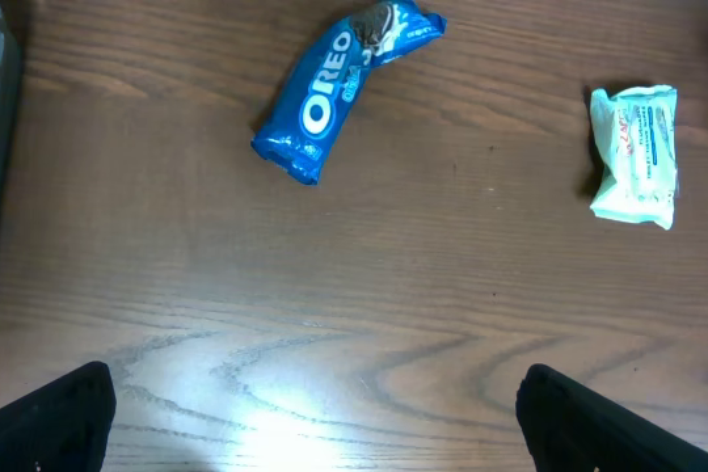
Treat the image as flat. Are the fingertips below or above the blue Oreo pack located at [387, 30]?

The fingertips appear below the blue Oreo pack located at [387, 30] in the image.

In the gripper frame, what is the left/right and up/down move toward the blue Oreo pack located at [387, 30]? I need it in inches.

Go 2.2 in to the right and 2.8 in up.

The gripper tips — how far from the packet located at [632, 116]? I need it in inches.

Roughly 16.3 in.

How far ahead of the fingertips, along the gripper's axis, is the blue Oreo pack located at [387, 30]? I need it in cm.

Looks like 28.2 cm.

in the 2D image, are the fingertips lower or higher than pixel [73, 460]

The fingertips are higher in the 2D image.

